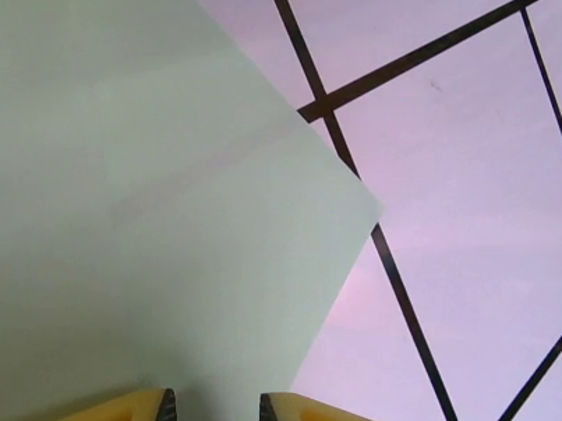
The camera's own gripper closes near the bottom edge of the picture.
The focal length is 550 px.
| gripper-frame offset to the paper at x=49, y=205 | left by 3 cm, up by 3 cm, forward by 1 cm |
